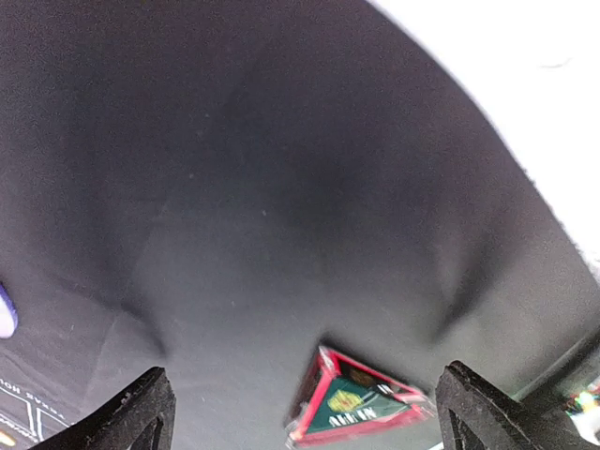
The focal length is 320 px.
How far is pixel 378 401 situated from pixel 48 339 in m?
0.137

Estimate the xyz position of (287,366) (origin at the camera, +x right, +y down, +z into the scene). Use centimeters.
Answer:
(-0.5, 4.9, 10.3)

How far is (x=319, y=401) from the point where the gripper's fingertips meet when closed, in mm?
20

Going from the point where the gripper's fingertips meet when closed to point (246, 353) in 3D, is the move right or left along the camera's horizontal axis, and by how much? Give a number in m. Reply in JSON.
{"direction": "left", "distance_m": 0.020}

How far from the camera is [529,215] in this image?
0.078 meters

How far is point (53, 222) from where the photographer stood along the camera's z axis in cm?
7.2

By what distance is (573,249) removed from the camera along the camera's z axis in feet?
0.284

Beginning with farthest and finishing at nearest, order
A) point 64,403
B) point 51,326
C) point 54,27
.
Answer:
1. point 64,403
2. point 51,326
3. point 54,27

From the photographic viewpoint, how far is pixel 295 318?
91 millimetres

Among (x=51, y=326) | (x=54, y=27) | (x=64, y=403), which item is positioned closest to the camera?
(x=54, y=27)

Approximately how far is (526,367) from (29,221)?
215 millimetres

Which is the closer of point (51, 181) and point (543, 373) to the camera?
point (51, 181)

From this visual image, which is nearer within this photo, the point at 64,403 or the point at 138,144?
the point at 138,144

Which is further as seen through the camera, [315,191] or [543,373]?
[543,373]

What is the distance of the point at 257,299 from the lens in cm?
8.7

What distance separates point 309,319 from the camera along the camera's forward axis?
0.092 m

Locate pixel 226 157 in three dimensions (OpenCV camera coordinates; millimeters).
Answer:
(-16, -14, 67)

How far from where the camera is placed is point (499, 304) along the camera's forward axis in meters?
0.095

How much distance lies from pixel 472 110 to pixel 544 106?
24mm

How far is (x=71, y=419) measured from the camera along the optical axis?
13.6 centimetres

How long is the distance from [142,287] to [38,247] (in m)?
0.038

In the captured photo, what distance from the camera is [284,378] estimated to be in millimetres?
107

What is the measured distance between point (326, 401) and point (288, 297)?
5.2 cm

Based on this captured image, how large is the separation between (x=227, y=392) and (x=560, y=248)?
0.135 metres

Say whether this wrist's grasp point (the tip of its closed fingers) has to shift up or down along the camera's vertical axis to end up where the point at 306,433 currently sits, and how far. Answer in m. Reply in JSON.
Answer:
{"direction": "down", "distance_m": 0.039}

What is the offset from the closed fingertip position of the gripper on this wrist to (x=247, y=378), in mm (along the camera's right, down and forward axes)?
(-21, 4, 13)

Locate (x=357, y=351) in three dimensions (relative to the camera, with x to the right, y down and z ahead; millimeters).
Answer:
(19, 43, 101)
